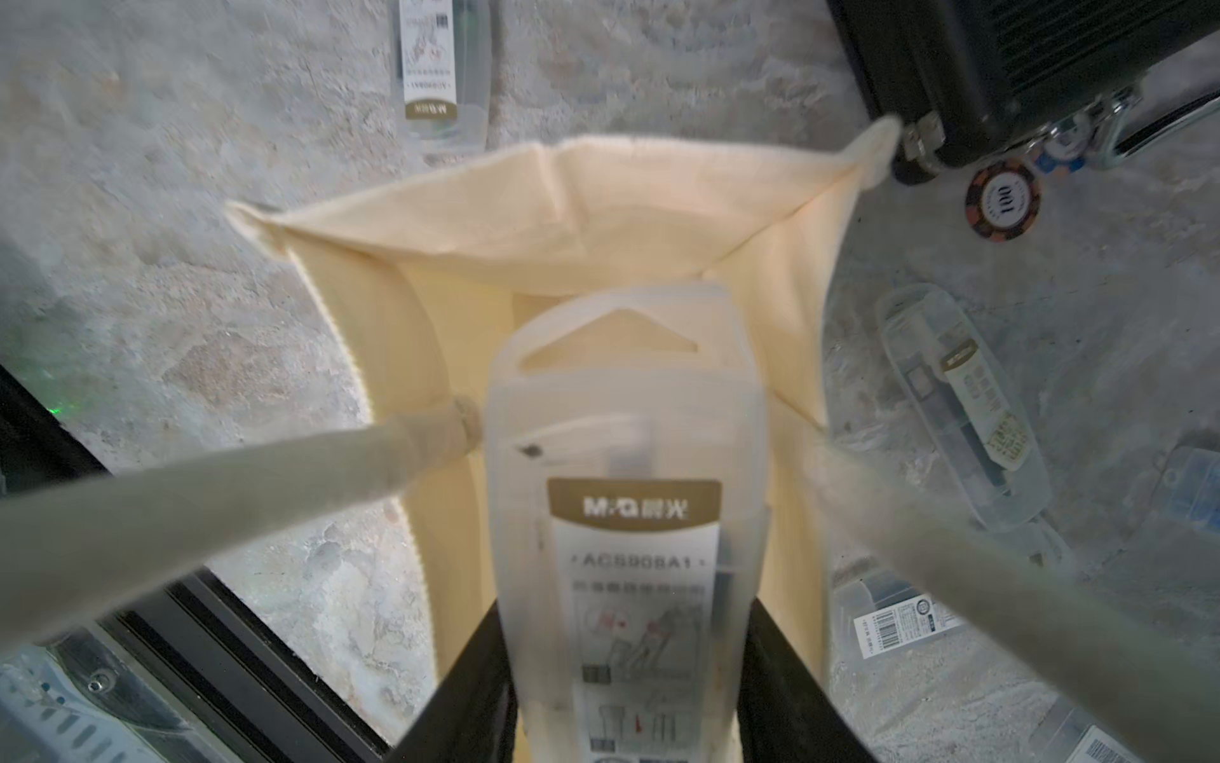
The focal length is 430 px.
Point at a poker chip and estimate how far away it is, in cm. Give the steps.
Location: (1001, 194)
Edges: (967, 219), (1038, 183)
Size in pixels = √((1038 - 967)² + (219 - 183)²) = 80 px
True size ≈ 4.3 cm
Depth = focal length × true size / size in pixels = 430 × 4.3 / 80 = 23.1 cm
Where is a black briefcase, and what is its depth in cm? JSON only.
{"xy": [989, 72], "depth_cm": 16.8}
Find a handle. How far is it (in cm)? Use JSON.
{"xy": [1112, 152], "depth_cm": 23.7}
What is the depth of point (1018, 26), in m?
0.167
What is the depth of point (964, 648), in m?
0.266
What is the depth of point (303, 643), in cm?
24.5
